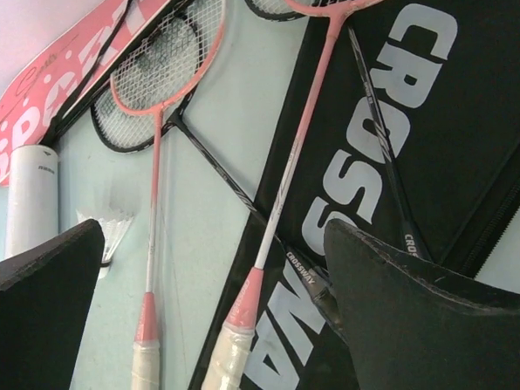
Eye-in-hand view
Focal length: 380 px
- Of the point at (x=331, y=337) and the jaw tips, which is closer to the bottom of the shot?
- the point at (x=331, y=337)
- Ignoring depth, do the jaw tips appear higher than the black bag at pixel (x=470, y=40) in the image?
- no
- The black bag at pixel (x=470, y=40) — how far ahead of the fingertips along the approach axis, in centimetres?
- 16.4 cm
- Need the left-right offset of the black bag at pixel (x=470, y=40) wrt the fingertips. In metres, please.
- right 0.184 m
